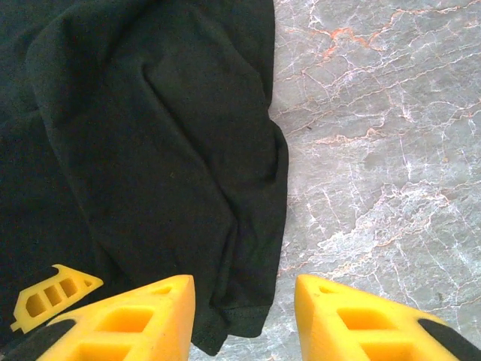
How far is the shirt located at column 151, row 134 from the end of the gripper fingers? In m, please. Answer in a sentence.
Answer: The shirt located at column 151, row 134 sits 0.166 m from the gripper's fingertips.
